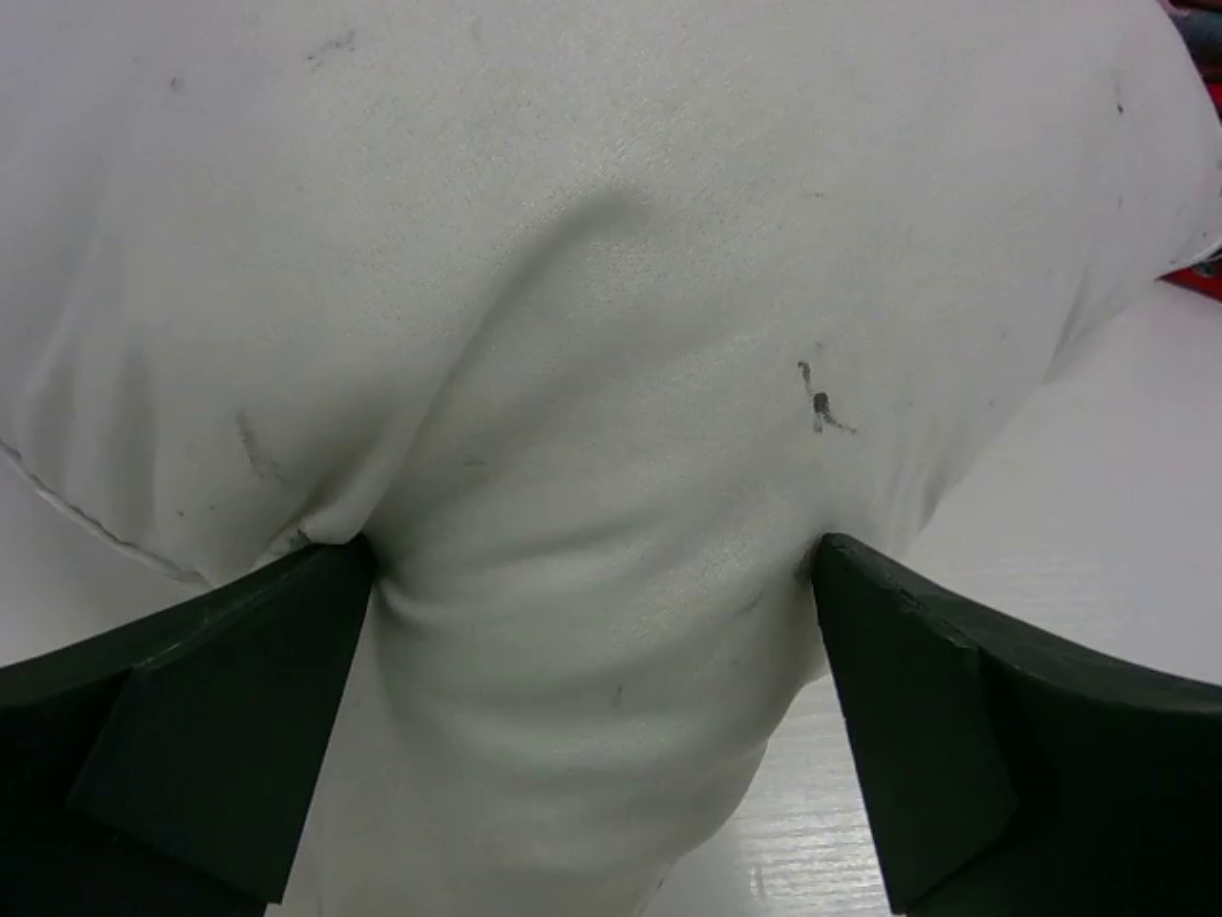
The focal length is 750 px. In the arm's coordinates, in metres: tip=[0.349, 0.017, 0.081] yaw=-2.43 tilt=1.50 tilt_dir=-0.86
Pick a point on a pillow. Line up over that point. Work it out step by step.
Pillow: at (592, 304)
Where the gripper would land: (587, 548)
Offset right in the picture ≈ 0.002 m
Offset up in the picture ≈ 0.010 m
Picture right, in the arm's axes = (cos(yaw), sin(yaw)) = (cos(-2.43), sin(-2.43)) = (-0.757, -0.653)
Picture up, in the arm's axes = (-sin(yaw), cos(yaw)) = (0.653, -0.757)
Move = offset right · picture right + offset up · picture up = 0.002 · (-0.757, -0.653) + 0.010 · (0.653, -0.757) = (0.005, -0.009) m
Target = tip + move = (0.349, 0.017) + (0.005, -0.009) = (0.354, 0.008) m
Length of the move = √(0.005² + (-0.009)²) = 0.010 m
Already lined up (within 0.02 m)? 0.010 < 0.02, so yes
